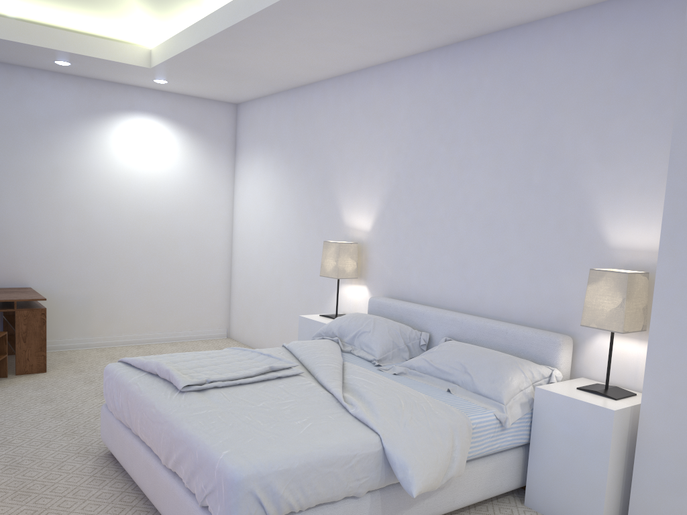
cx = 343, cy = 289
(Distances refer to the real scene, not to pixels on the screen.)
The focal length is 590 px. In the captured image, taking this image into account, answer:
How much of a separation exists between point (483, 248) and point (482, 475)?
4.68ft

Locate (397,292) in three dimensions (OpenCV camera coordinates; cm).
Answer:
(39, 2, 427)

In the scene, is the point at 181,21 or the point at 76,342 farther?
the point at 76,342

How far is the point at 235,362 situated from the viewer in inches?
126

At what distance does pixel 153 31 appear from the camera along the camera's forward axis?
483 cm

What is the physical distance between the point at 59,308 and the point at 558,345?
175 inches

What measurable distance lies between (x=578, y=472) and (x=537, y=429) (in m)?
0.27

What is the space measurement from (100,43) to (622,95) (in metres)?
3.82

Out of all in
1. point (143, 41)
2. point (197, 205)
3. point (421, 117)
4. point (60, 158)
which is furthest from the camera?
point (197, 205)

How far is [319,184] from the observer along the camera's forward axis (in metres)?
5.05

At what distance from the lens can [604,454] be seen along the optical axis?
8.46ft

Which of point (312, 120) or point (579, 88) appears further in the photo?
point (312, 120)

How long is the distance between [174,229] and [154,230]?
0.20m

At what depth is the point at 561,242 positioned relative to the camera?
319cm

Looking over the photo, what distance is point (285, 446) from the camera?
85.3 inches

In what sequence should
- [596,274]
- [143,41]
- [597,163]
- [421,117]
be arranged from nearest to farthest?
1. [596,274]
2. [597,163]
3. [421,117]
4. [143,41]

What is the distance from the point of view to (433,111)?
3940mm

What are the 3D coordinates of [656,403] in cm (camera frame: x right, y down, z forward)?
(132, 48, 251)

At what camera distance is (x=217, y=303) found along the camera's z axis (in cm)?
641

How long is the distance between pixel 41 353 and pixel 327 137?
9.48ft

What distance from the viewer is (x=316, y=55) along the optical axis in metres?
4.25

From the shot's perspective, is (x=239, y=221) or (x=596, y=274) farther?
(x=239, y=221)

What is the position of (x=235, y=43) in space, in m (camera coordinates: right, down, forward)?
(-0.73, -1.67, 4.04)
